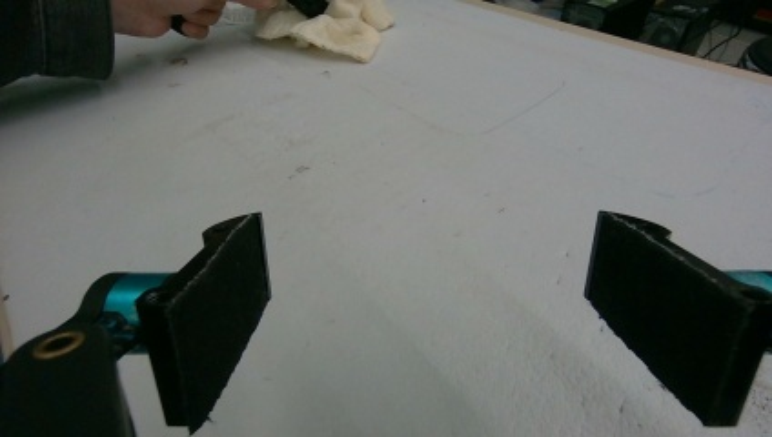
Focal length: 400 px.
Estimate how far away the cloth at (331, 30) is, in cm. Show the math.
Real size: about 13.6 cm
Opposite edges: (257, 30), (385, 30)
Size in pixels = 385 - 257 = 128 px
Distance from the camera = focal length * real size / size in pixels = 400 * 13.6 / 128 = 42.5 cm
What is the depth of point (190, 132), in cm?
29.5
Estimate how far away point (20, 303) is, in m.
0.19
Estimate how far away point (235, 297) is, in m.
0.09
